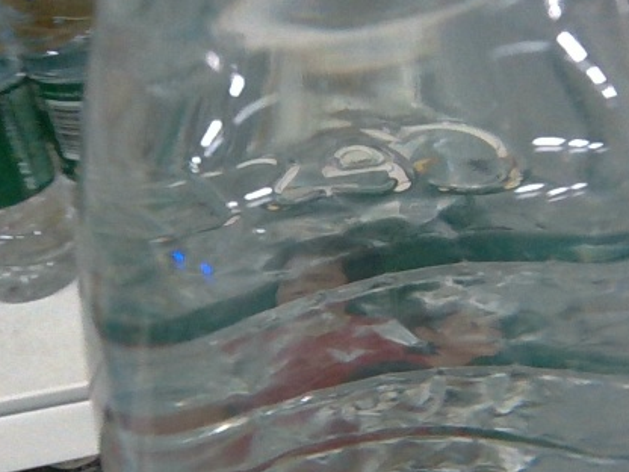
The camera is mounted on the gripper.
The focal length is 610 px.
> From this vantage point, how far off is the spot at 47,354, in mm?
306 mm
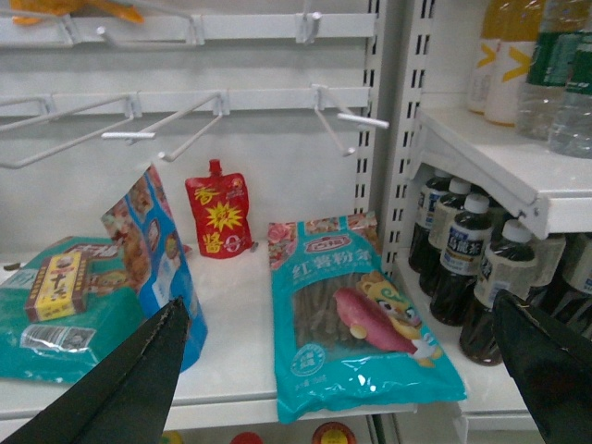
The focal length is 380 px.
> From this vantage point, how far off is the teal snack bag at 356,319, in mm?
457 mm
